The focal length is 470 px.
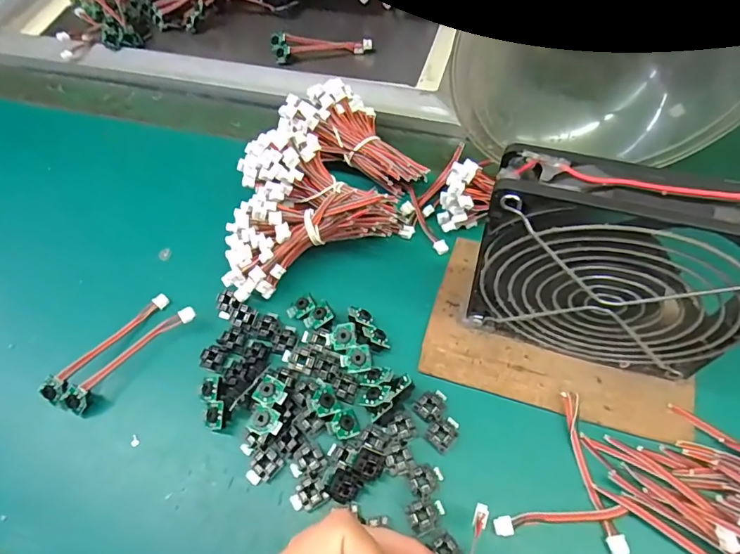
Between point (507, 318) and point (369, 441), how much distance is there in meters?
0.10

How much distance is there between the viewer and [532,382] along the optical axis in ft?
0.86

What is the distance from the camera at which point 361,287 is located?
0.996 ft

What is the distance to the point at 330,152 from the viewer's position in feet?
1.11

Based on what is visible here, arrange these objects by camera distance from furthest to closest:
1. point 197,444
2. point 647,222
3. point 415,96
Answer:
point 415,96 > point 197,444 > point 647,222

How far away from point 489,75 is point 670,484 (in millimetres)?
247

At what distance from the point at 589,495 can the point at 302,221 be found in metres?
0.22

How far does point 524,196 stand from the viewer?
0.606 ft

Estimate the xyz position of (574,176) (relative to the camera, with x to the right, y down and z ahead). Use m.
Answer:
(0.081, -0.040, 0.187)

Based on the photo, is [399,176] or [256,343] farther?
[399,176]

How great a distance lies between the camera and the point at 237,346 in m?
0.29

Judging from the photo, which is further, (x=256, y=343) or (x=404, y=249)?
(x=404, y=249)

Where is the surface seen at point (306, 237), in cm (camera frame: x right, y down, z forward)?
(-3.9, -2.4, 29.4)

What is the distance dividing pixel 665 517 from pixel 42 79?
23.42 inches

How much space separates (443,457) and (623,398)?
0.10 meters

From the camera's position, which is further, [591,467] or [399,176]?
[399,176]

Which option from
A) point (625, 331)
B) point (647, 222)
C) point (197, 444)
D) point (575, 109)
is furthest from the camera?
point (575, 109)

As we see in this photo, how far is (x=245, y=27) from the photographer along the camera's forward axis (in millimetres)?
523

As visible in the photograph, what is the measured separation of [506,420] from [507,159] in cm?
14.1

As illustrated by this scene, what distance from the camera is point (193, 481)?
25.4 cm

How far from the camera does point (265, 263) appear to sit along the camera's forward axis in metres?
0.29

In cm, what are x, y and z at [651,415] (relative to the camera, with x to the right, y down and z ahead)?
(14.8, 7.3, 24.9)

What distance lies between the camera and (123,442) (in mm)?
270
